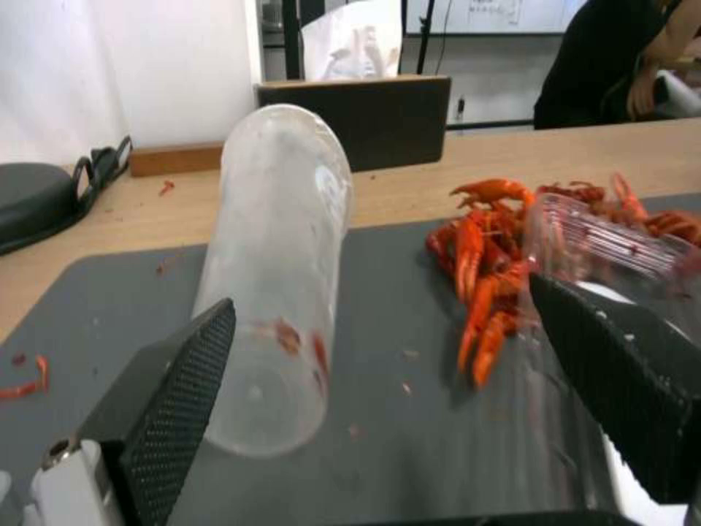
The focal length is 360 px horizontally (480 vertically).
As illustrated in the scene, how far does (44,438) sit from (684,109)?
5.936ft

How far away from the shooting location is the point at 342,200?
0.645 feet

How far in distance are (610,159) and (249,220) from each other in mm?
504

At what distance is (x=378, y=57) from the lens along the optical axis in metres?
0.42

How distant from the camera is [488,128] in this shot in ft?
9.12

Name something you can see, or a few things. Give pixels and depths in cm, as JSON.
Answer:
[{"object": "cup", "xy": [281, 255], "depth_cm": 14.8}]

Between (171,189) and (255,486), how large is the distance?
0.32 metres

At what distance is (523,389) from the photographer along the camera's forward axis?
17.3 centimetres

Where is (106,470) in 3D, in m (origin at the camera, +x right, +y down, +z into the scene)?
(-0.047, 0.030, 0.067)

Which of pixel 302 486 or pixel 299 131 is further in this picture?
pixel 299 131

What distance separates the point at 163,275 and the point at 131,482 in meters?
0.22

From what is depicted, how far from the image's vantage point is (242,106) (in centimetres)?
43.7

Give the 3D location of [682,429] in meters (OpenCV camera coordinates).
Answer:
(0.060, 0.022, 0.063)

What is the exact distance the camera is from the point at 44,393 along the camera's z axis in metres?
0.18

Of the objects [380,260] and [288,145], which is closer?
[288,145]

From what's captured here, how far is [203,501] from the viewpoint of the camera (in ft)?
0.47

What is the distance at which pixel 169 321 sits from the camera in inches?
8.89

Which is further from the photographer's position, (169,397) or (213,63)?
(213,63)
